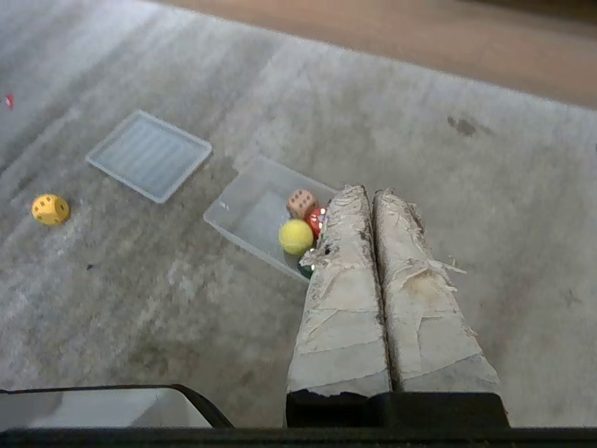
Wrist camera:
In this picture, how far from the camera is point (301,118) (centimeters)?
96.0 cm
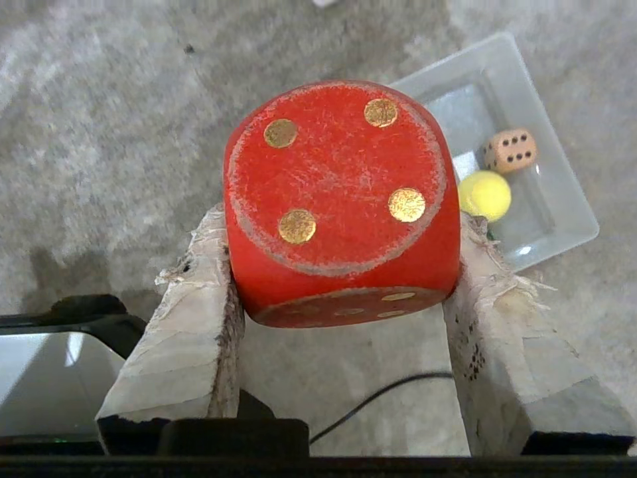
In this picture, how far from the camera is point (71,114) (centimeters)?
60.1 cm
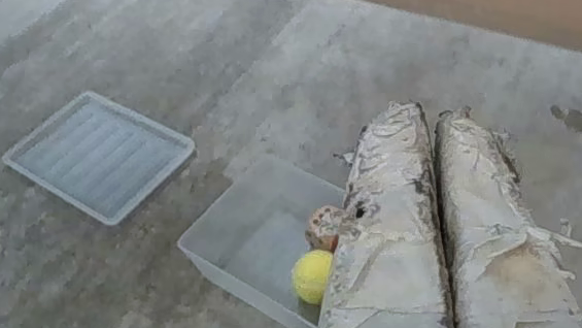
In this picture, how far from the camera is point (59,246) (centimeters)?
96.8 cm
